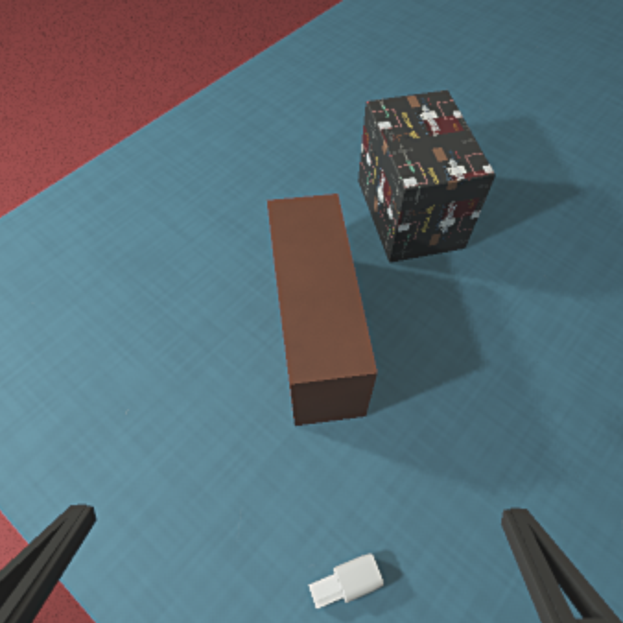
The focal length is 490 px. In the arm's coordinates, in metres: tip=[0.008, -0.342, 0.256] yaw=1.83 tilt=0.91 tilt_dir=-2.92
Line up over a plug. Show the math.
Plug: pixel (349, 581)
Where the gripper would land if it went straight down: (306, 571)
Offset right in the picture: about 0.022 m
Offset up in the picture: about -0.006 m
Picture right, in the arm's axes = (cos(yaw), sin(yaw)) = (cos(1.83), sin(1.83)) = (-0.256, 0.967)
Picture up, in the arm's axes = (-sin(yaw), cos(yaw)) = (-0.967, -0.256)
Move = offset right * picture right + offset up * picture up = 0.022 * (-0.256, 0.967) + (-0.006) * (-0.967, -0.256) = (0.000, 0.023) m
Goal = tip + move = (0.008, -0.342) + (0.000, 0.023) = (0.008, -0.319) m
Distance to move = sqrt(0.000^2 + 0.023^2) = 0.023 m
Lined up already (within 0.02 m)? 0.023 >= 0.02, so no
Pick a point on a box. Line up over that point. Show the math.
Box: pixel (421, 174)
Where the gripper would land if it went straight down: (306, 571)
Offset right in the picture: about 0.064 m
Offset up in the picture: about 0.223 m
Picture right, in the arm's axes = (cos(yaw), sin(yaw)) = (cos(1.83), sin(1.83)) = (-0.256, 0.967)
Picture up, in the arm's axes = (-sin(yaw), cos(yaw)) = (-0.967, -0.256)
Move = offset right * picture right + offset up * picture up = 0.064 * (-0.256, 0.967) + 0.223 * (-0.967, -0.256) = (-0.232, 0.005) m
Goal = tip + move = (0.008, -0.342) + (-0.232, 0.005) = (-0.224, -0.337) m
Distance to move = sqrt((-0.232)^2 + 0.005^2) = 0.232 m
Lined up already (within 0.02 m)? 0.232 >= 0.02, so no
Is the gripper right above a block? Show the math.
Block: pixel (321, 310)
Where the gripper would land if it went straight down: (306, 571)
Offset right in the picture: about 0.004 m
Offset up in the picture: about 0.126 m
Picture right, in the arm's axes = (cos(yaw), sin(yaw)) = (cos(1.83), sin(1.83)) = (-0.256, 0.967)
Picture up, in the arm's axes = (-sin(yaw), cos(yaw)) = (-0.967, -0.256)
Move = offset right * picture right + offset up * picture up = 0.004 * (-0.256, 0.967) + 0.126 * (-0.967, -0.256) = (-0.123, -0.028) m
Goal = tip + move = (0.008, -0.342) + (-0.123, -0.028) = (-0.115, -0.370) m
Distance to move = sqrt((-0.123)^2 + (-0.028)^2) = 0.126 m
Lined up (within 0.02 m)? 0.126 >= 0.02, so no
